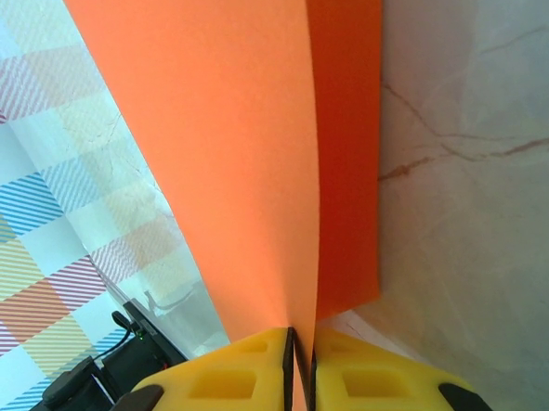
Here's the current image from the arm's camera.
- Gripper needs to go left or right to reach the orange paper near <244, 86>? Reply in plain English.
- Relative to the gripper, the orange paper near <244, 86> is on the left.
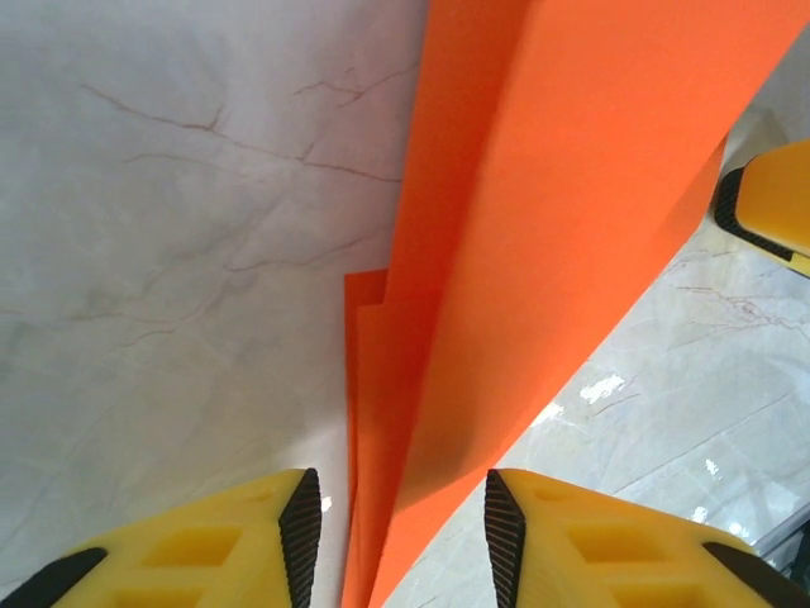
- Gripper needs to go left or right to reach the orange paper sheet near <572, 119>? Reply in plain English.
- Relative to the gripper, the orange paper sheet near <572, 119> is on the right.
